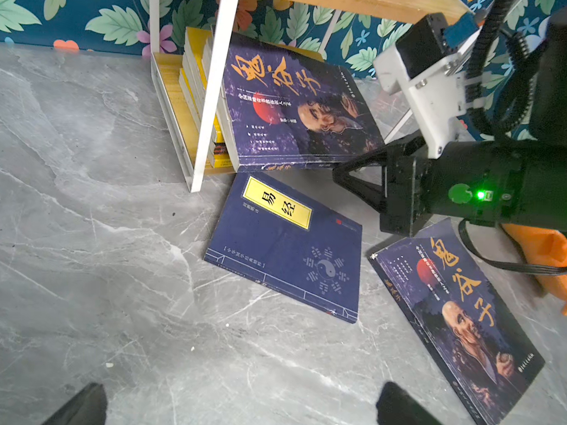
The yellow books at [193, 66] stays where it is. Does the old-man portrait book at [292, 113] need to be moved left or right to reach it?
Left.

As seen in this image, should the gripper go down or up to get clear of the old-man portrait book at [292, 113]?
Down.

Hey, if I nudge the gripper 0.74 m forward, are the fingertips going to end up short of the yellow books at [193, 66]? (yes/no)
No.

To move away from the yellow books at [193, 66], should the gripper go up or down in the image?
Down.

